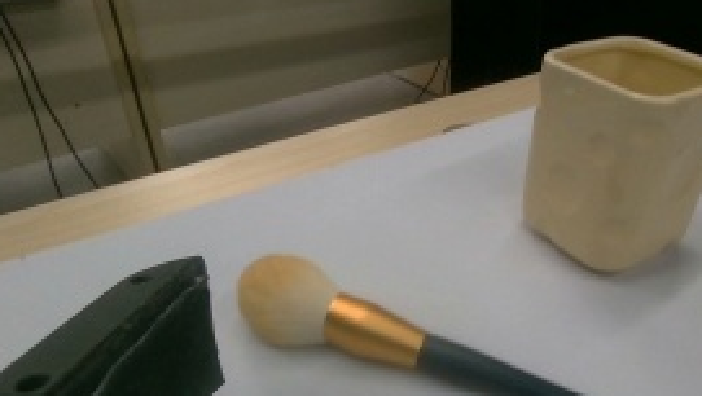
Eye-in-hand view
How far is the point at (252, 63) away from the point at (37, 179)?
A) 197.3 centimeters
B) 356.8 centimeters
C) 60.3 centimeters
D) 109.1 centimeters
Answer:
C) 60.3 centimeters
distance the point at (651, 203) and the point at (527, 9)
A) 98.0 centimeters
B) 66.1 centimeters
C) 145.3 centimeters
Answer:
A) 98.0 centimeters
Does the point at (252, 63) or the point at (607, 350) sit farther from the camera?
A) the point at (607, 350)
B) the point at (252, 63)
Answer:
B) the point at (252, 63)
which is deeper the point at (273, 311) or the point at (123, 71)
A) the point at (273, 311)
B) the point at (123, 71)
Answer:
B) the point at (123, 71)
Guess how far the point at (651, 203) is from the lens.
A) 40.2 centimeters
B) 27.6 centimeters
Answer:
B) 27.6 centimeters
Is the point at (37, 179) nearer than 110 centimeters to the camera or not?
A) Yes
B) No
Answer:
B) No
